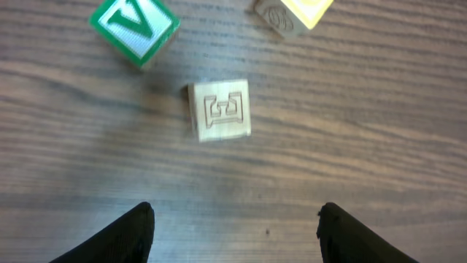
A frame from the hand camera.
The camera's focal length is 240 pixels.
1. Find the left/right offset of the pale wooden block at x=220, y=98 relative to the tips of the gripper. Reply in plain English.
I need to move sideways to line up with the pale wooden block at x=220, y=98, and the move is 0.7 cm left.
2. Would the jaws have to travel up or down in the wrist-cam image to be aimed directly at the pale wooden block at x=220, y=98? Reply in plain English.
Aiming the end effector at the pale wooden block at x=220, y=98 requires, in the camera image, a move up.
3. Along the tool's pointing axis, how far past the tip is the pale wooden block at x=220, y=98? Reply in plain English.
Moving straight along its axis, the tool tip reaches the level of the pale wooden block at x=220, y=98 after 4.9 cm.
